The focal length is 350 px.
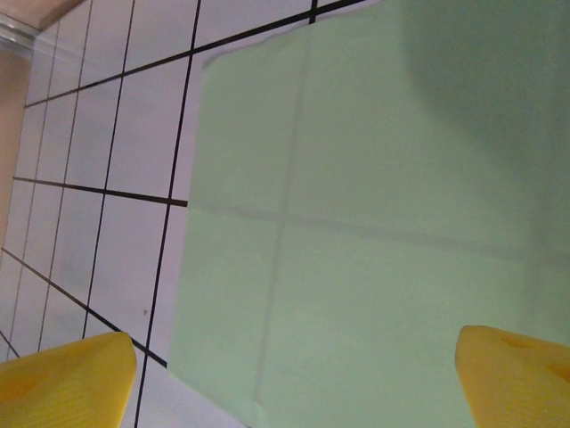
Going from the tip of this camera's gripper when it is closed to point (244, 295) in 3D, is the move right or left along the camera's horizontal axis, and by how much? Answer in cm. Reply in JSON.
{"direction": "left", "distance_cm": 2.3}

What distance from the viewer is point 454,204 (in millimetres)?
119

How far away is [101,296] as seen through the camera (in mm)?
280

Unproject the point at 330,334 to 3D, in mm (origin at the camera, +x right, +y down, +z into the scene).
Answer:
(19, 48, 145)

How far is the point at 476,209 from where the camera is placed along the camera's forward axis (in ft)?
0.377

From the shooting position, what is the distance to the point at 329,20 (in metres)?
0.161

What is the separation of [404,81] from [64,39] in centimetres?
43.3

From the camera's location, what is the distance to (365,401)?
0.435 ft

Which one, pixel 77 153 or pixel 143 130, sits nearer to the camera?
pixel 143 130

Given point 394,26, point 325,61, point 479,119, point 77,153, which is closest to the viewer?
point 479,119

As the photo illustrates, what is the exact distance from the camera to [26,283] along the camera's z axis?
1.344 ft

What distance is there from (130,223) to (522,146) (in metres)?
0.245

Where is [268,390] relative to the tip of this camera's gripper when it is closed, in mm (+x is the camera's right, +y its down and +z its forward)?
(-10, 46, 70)

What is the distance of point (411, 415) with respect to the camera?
0.399 ft

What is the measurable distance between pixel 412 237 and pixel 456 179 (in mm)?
25

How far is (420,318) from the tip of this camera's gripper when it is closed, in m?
0.054

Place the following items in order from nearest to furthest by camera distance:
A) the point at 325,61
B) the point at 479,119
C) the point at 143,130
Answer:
1. the point at 479,119
2. the point at 325,61
3. the point at 143,130

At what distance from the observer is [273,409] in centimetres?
16.0

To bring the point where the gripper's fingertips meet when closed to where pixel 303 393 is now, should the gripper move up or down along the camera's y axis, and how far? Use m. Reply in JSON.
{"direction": "down", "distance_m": 0.041}

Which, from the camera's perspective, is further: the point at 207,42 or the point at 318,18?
the point at 207,42

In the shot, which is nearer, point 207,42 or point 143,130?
point 207,42

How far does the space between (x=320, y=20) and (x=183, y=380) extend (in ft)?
0.676

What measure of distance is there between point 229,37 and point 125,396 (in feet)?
0.633

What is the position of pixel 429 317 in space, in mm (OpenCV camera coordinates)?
(50, 35, 121)

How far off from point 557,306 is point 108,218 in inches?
11.49

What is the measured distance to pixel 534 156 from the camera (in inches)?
4.18

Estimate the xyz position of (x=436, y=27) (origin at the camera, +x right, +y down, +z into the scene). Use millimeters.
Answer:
(56, -70, 129)
